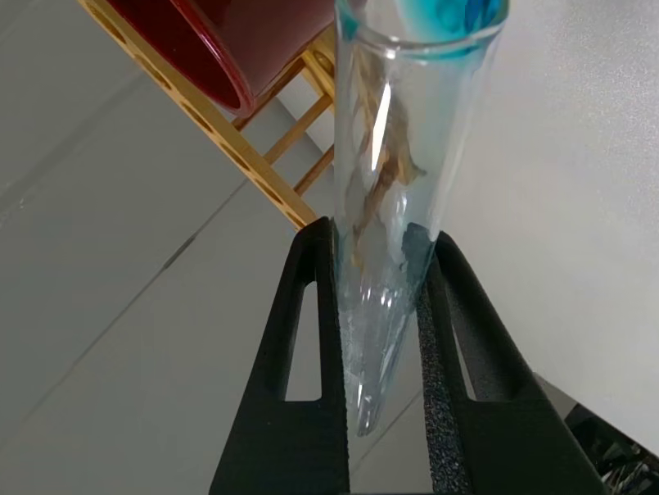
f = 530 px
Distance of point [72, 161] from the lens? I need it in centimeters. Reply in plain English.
It's 46.8 centimetres away.
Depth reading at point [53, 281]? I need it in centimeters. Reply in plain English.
Its depth is about 49.5 centimetres.
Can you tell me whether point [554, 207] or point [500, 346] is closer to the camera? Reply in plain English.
Point [500, 346] is closest.
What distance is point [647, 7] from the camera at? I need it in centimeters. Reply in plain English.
14.1 centimetres, roughly.
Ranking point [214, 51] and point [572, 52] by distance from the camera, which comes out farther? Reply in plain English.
Point [572, 52].
